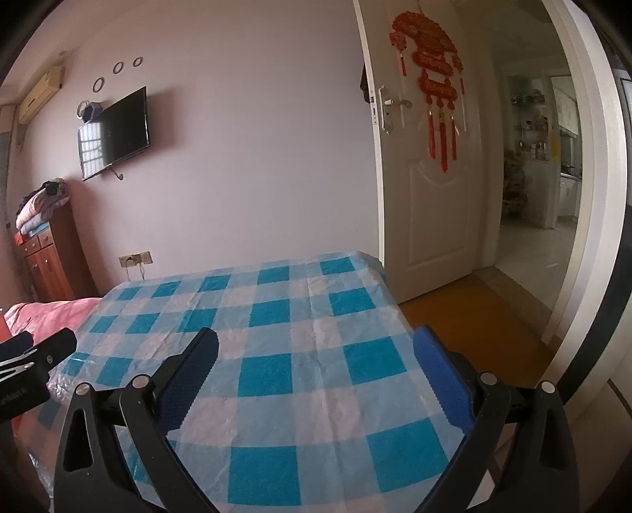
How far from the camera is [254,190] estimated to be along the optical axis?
1351mm

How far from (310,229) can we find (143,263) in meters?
1.27

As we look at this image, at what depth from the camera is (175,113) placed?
1.09m

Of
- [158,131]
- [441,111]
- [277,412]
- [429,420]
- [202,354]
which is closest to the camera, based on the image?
[202,354]

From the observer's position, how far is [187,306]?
36.2 centimetres

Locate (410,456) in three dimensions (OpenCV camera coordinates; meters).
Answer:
(0.072, 0.152, 0.133)

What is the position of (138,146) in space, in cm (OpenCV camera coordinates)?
(-110.2, -69.9, 106.3)

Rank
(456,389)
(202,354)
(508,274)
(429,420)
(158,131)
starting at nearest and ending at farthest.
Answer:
(456,389) < (202,354) < (429,420) < (158,131) < (508,274)

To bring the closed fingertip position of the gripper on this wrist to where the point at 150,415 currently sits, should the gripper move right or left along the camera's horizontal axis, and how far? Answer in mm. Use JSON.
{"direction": "left", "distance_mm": 51}

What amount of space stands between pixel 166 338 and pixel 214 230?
1264 millimetres

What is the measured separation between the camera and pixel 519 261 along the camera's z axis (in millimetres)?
1507

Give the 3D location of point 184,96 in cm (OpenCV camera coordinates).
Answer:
(-81.1, -99.7, 105.8)

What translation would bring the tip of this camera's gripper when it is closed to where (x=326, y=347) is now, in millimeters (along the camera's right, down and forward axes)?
(8, 61, 133)

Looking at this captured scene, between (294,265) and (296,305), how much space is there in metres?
0.13

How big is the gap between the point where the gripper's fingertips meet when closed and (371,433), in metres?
0.12

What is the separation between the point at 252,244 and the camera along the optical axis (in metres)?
1.49

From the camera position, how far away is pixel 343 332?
0.932 feet

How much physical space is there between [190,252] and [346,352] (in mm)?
1521

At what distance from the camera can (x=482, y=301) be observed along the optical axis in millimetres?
1190

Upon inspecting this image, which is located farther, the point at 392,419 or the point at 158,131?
the point at 158,131

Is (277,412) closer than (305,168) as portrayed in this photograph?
Yes

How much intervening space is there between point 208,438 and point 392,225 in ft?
3.47

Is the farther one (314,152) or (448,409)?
(314,152)

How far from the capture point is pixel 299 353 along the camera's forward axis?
0.26 metres

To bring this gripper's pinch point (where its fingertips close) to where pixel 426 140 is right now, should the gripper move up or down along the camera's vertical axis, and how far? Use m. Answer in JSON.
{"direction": "up", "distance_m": 0.609}

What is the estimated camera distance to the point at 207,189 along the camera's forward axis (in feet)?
4.34

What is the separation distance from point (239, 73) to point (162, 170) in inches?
29.95
